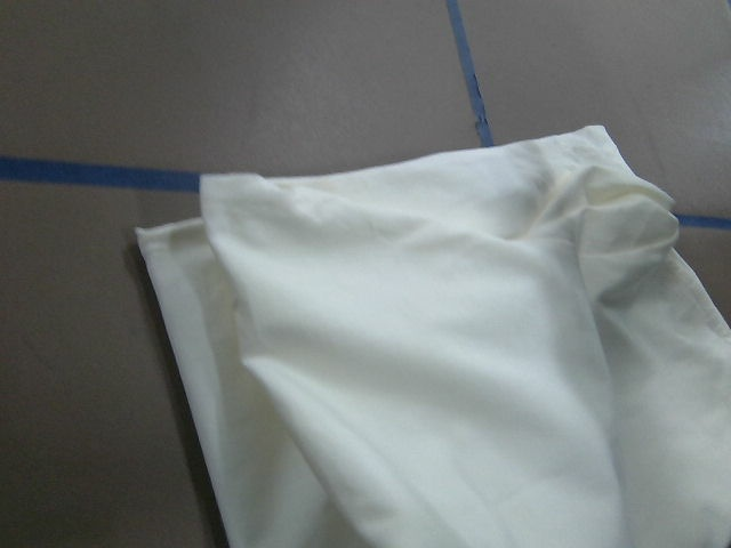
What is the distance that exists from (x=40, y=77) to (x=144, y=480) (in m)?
0.165

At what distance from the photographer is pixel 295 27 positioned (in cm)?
28.4

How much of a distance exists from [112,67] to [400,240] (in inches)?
5.80

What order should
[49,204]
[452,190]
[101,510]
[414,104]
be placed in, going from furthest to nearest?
[414,104] > [452,190] > [49,204] > [101,510]

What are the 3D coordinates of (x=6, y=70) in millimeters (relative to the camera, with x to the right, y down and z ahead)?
(-143, -82, 210)

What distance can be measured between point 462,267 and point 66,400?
6.89 inches

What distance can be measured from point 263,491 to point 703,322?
0.291 meters

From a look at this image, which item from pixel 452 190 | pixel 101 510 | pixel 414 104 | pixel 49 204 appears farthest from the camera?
pixel 414 104

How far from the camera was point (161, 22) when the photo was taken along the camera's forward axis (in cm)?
24.9

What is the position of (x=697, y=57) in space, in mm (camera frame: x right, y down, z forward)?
(310, -205, 494)

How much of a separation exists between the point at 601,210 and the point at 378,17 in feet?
0.564

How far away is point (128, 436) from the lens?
0.186 metres

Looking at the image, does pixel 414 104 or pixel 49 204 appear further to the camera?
pixel 414 104

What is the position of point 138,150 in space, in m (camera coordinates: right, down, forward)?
(-0.095, -0.053, 0.223)

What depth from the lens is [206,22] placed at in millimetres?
259

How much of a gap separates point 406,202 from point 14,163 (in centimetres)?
16.4

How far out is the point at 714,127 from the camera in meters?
0.464

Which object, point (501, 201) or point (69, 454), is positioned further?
point (501, 201)

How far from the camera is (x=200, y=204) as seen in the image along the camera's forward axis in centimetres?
22.4

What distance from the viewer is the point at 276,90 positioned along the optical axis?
26.3 cm

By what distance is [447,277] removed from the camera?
0.254 metres

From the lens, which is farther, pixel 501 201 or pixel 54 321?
pixel 501 201

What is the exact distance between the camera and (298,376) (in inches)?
8.05
